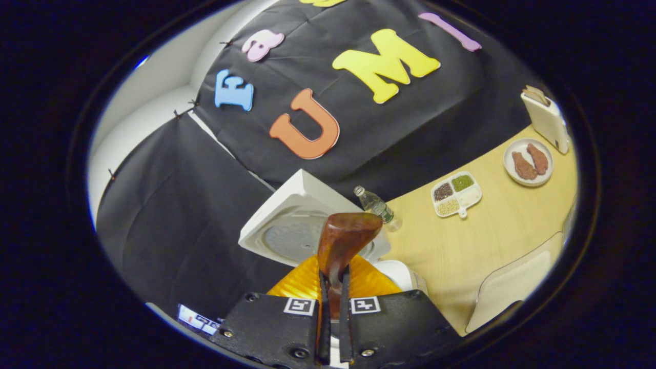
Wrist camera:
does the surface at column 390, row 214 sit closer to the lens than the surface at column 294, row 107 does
Yes.

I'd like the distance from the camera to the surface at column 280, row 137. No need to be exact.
Around 73 centimeters.

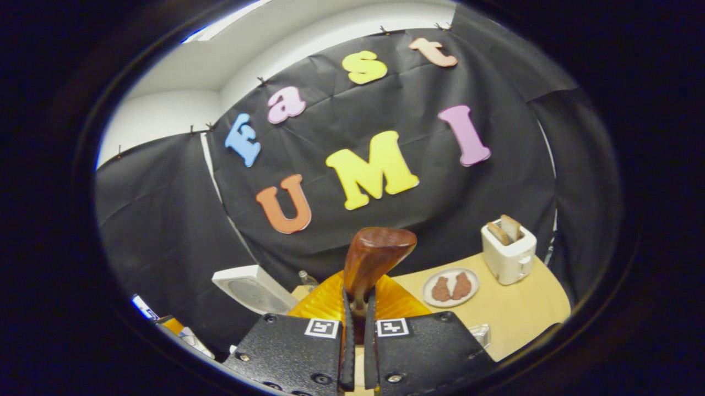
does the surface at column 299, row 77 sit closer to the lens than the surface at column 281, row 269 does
Yes.

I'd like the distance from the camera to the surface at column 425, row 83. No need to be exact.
Around 63 centimeters.

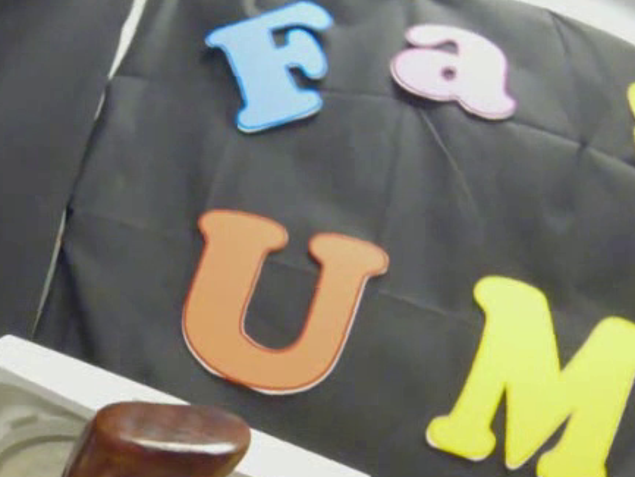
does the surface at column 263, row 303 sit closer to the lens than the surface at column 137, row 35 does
Yes.

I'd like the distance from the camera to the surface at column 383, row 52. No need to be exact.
Around 94 centimeters.

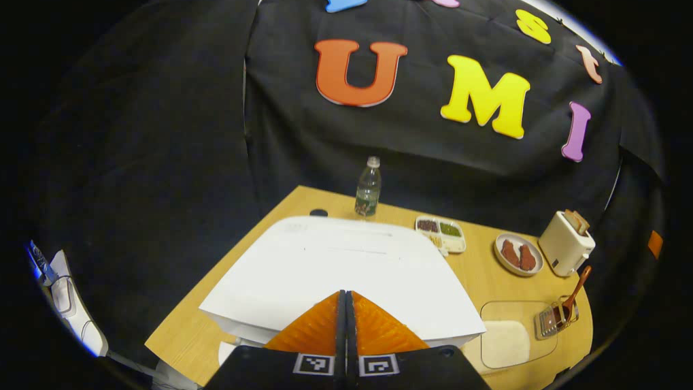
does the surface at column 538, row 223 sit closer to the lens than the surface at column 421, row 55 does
No.

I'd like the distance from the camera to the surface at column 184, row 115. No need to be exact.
Around 48 centimeters.

